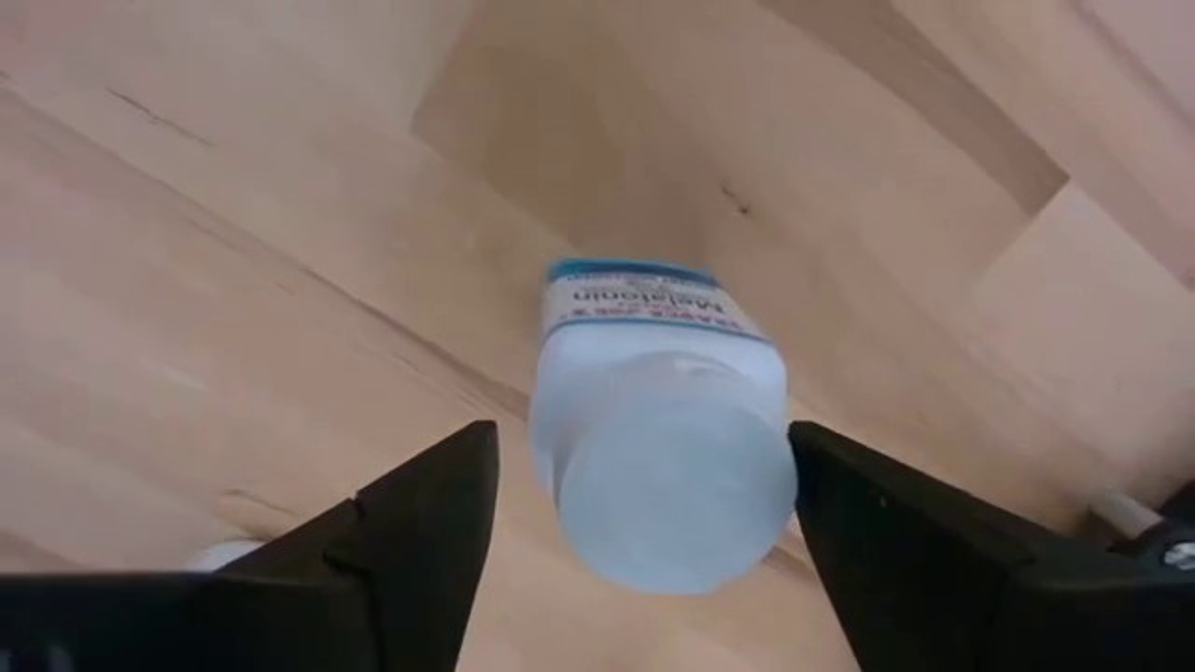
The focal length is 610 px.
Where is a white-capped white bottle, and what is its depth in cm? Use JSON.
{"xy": [665, 467], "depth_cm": 9.2}
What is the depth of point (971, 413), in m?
0.19
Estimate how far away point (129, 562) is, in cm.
19.7
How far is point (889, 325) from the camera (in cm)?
17.7
